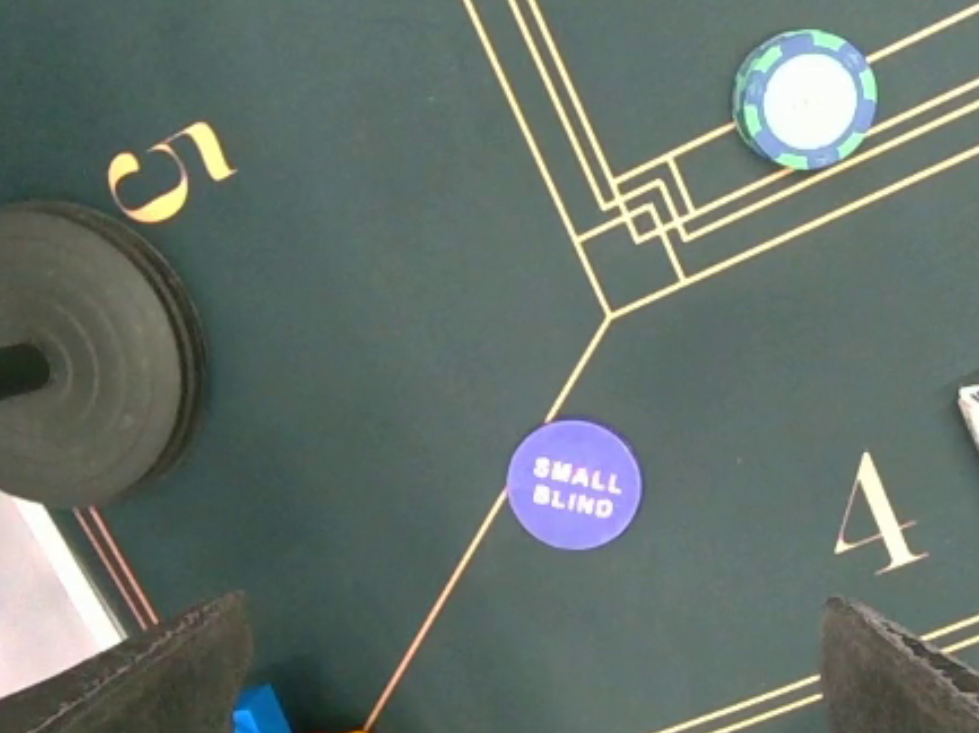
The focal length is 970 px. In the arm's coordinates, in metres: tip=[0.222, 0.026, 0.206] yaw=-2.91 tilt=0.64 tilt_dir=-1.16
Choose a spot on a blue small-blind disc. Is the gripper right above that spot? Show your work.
Blue small-blind disc: at (573, 485)
Where the gripper would land: (632, 410)
Gap right in the image: about -0.021 m
Gap up in the image: about -0.027 m
Image right, in the arm's axes = (cos(yaw), sin(yaw)) = (cos(-2.91), sin(-2.91)) = (-0.973, -0.230)
Image up, in the arm's axes = (-sin(yaw), cos(yaw)) = (0.230, -0.973)
Move = gap right * image right + gap up * image up = -0.021 * (-0.973, -0.230) + (-0.027) * (0.230, -0.973) = (0.014, 0.031) m
Target = tip + move = (0.222, 0.026) + (0.014, 0.031) = (0.236, 0.057) m
Distance to move = sqrt(0.014^2 + 0.031^2) = 0.034 m
Lined up (within 0.02 m)? 0.034 >= 0.02, so no
